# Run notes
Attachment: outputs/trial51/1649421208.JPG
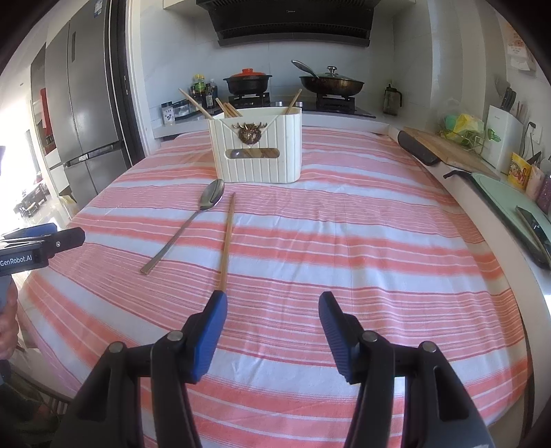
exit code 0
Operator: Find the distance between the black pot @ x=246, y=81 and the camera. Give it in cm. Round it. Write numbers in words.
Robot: Eighty-one centimetres.
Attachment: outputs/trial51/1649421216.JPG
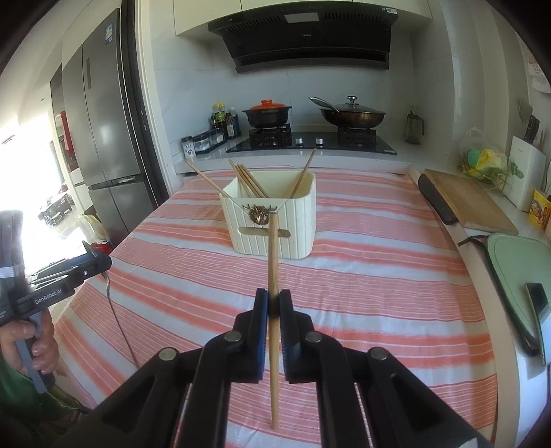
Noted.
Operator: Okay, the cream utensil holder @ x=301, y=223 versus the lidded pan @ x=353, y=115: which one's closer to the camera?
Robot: The cream utensil holder.
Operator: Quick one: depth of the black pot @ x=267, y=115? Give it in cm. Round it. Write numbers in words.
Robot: Eighty-nine centimetres.
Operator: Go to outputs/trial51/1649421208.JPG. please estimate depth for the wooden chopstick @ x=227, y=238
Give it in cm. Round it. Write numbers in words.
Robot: Twenty-six centimetres.
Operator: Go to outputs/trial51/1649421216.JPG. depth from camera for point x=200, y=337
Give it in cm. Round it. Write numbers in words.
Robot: Twenty-eight centimetres.
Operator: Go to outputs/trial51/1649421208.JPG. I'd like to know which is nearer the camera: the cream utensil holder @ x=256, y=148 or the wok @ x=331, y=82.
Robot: The cream utensil holder.
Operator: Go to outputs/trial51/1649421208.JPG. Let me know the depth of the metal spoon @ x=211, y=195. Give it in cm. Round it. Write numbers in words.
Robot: Thirty-two centimetres.
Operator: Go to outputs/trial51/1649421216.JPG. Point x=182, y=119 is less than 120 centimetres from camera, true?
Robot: Yep.
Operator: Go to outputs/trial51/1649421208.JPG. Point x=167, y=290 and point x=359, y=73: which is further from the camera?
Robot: Point x=359, y=73.
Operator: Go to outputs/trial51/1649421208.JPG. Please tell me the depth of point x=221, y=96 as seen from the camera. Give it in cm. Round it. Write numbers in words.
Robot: One hundred fourteen centimetres.
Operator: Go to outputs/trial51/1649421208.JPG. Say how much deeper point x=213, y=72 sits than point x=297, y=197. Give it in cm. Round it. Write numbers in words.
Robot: Sixty-nine centimetres.
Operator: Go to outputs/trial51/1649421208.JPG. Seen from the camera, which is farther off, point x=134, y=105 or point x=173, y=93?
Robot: Point x=173, y=93.
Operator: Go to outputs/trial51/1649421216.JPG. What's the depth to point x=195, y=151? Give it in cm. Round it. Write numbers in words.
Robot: Ninety-five centimetres.
